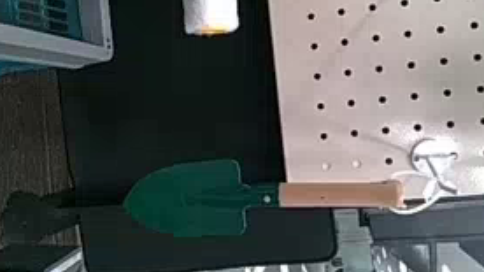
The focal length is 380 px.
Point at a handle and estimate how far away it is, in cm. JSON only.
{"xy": [302, 195], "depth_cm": 27.9}
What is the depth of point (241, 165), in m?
0.40
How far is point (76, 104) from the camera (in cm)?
43.1
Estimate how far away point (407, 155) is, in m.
0.35
